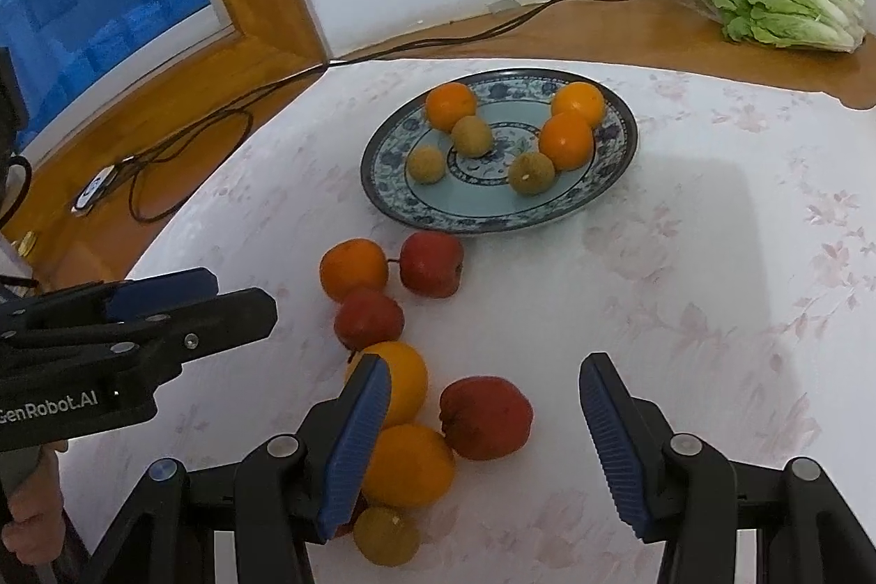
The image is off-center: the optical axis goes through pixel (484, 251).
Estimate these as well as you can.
> Give the position of the small red apple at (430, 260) in the camera frame (x right, y down, z forward), in inches.
(-1.0, 0.1, 7.7)
